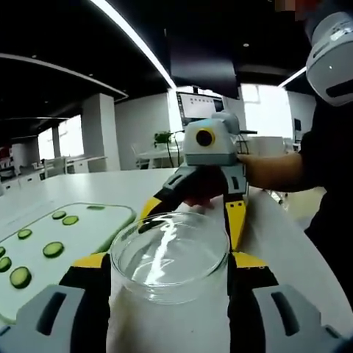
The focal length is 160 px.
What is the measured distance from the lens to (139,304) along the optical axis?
92mm

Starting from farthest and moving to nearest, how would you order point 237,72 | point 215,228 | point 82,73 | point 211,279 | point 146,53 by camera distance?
point 237,72 > point 82,73 > point 146,53 > point 215,228 > point 211,279

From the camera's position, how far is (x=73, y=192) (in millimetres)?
433

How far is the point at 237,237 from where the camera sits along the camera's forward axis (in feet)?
0.408

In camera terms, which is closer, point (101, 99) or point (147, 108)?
point (101, 99)

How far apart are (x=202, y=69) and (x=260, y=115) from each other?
4.347 m

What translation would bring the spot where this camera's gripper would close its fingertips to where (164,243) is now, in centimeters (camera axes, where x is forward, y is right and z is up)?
(2.7, -0.2, -1.6)

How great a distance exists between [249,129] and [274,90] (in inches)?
66.11

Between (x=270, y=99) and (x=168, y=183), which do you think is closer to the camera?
(x=168, y=183)

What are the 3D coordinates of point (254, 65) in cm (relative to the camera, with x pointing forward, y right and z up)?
(289.0, 206.9, 285.8)

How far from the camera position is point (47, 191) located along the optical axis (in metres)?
0.478

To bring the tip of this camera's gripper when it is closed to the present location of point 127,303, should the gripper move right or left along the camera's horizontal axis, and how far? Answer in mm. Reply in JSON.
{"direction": "left", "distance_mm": 31}

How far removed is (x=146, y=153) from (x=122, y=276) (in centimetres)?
223.0

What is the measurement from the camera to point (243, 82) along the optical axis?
387.8 cm

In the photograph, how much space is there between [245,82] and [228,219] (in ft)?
17.061

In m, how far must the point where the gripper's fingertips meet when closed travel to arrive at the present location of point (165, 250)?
0.027

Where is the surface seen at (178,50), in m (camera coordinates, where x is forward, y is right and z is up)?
(0.639, 0.025, 0.676)

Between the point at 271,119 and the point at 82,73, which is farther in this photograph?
the point at 271,119

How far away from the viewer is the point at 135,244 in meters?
0.143

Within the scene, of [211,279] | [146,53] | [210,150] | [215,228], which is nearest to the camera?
[211,279]

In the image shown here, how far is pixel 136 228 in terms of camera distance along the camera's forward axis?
0.155 meters

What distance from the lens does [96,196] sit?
38.2cm

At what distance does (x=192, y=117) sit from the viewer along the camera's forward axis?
0.851m

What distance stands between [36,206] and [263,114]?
5.280m

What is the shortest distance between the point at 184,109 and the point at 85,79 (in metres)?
3.493

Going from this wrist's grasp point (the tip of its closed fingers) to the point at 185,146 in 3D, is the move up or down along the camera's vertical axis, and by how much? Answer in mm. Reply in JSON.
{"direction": "up", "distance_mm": 98}

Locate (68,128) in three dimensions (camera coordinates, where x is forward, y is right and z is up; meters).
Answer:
(4.569, -3.965, 1.822)
